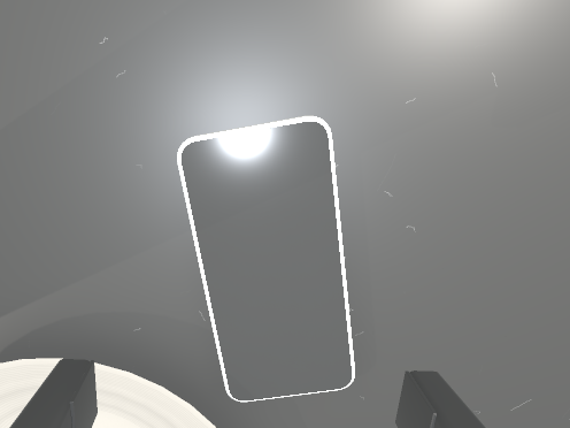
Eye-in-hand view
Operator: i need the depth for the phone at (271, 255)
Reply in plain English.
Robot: The camera is 19.8 centimeters from the phone at (271, 255).
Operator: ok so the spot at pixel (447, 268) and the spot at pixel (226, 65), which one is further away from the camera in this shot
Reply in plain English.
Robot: The spot at pixel (447, 268) is the farther one.
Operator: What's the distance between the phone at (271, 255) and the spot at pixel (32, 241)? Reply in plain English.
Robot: Close to 11.9 centimeters.
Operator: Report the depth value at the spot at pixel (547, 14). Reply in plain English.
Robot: I'd estimate 19.2 centimeters.
